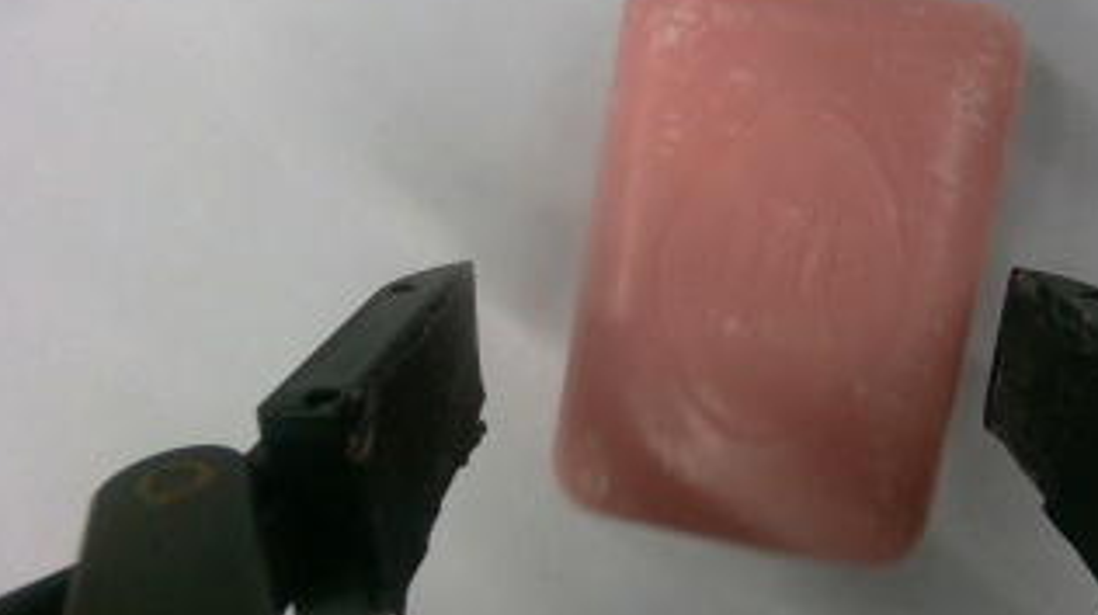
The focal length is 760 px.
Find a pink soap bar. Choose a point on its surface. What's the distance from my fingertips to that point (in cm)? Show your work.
Where the fingertips would meet: at (718, 324), depth ~ 11.2 cm
Pink soap bar: at (814, 92), depth ~ 9.3 cm
Forward = object depth - fingertip depth = 9.3 - 11.2 = -1.9 cm
Right of the fingertips ~ 1.0 cm
Down from the fingertips ~ -3.0 cm
Straight-line distance = sqrt(forward**2 + right**2 + down**2) = sqrt((-1.9)**2 + 1.0**2 + (-3.0)**2) = 3.7 cm
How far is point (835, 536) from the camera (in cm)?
9.9
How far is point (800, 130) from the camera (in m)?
0.094
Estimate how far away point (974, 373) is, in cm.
12.7
